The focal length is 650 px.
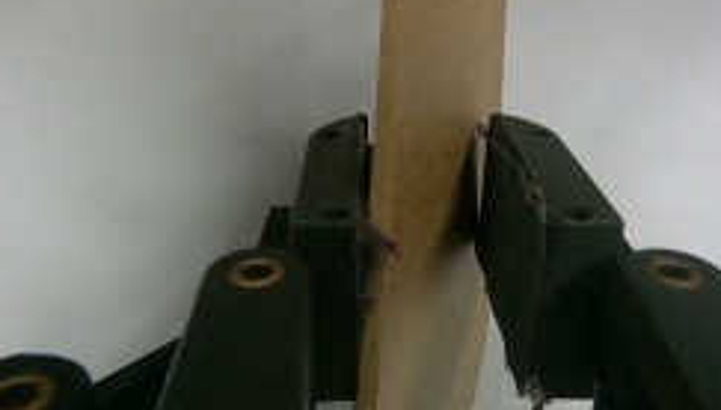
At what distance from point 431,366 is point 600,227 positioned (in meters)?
0.031

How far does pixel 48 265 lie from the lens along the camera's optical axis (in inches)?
5.74

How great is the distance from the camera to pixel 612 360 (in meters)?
0.075

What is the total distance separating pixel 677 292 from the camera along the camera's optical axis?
0.068 metres

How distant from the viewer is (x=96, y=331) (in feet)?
0.459

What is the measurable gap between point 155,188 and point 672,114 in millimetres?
133

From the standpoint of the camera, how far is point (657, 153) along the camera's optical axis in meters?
0.161

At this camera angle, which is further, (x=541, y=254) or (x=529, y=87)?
(x=529, y=87)

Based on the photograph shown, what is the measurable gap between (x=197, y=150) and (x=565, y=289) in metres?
0.107

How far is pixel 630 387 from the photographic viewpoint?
71mm

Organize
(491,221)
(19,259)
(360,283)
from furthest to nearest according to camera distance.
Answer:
(19,259)
(491,221)
(360,283)

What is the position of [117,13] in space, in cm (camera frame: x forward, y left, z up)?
(17.7, 6.8, 5.4)

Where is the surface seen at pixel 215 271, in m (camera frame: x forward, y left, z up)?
(0.073, 0.016, -0.007)

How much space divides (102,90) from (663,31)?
15.5 cm

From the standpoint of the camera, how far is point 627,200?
0.509 ft

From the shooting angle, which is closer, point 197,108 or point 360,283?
point 360,283

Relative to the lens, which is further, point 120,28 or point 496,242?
point 120,28

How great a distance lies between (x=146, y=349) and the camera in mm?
138

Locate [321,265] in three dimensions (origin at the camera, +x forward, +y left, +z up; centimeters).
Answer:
(7.6, 0.5, -0.7)

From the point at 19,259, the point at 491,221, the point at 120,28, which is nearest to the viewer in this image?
the point at 491,221

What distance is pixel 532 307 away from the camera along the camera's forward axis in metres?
0.081

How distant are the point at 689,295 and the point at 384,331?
33 mm
